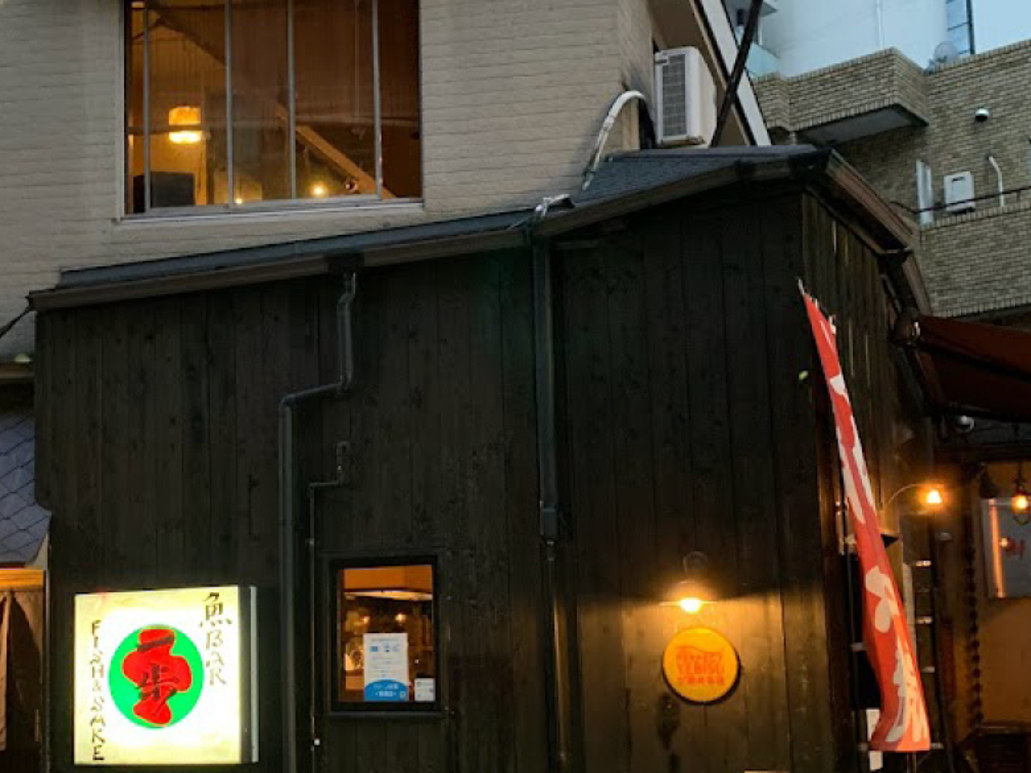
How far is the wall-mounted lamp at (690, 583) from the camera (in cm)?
791.0
